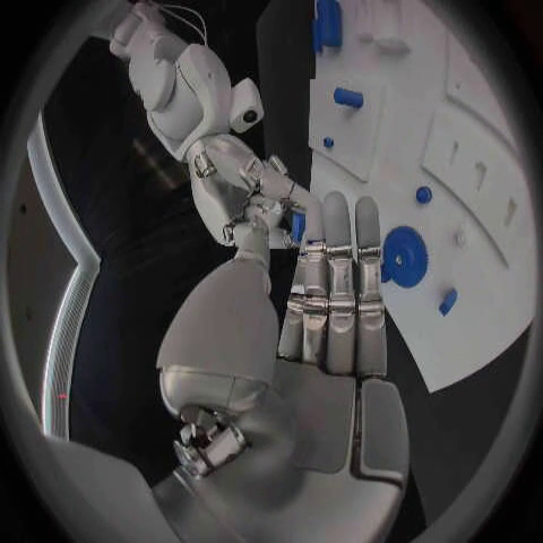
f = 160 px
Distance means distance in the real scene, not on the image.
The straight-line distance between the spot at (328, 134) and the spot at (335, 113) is 0.031 m.
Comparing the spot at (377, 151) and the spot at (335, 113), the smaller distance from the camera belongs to the spot at (377, 151).
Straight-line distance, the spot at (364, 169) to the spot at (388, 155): 0.039 m.
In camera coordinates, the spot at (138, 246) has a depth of 1.058 m.
